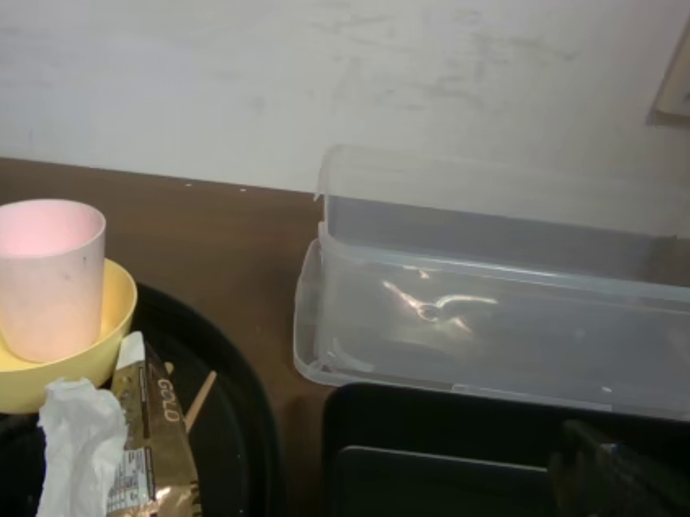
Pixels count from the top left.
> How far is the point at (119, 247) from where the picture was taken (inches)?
18.3 inches
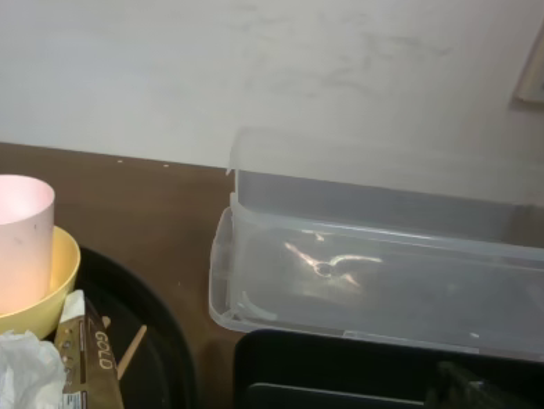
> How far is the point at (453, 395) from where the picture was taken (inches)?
3.5 inches
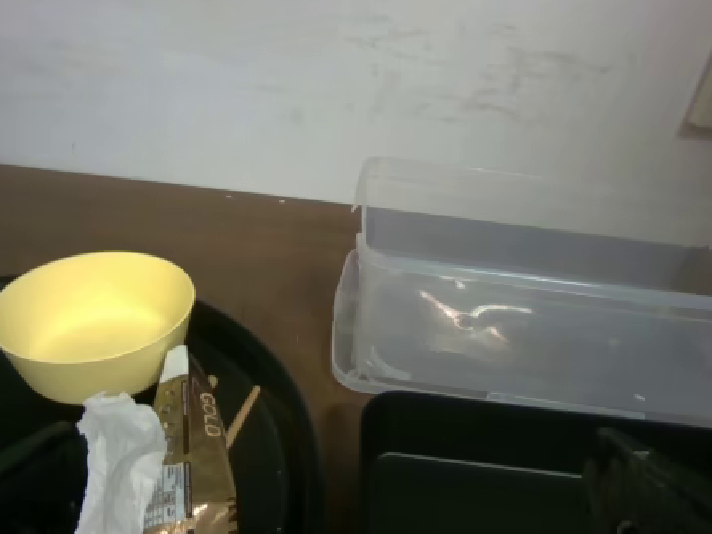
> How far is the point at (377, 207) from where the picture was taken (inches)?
17.1 inches
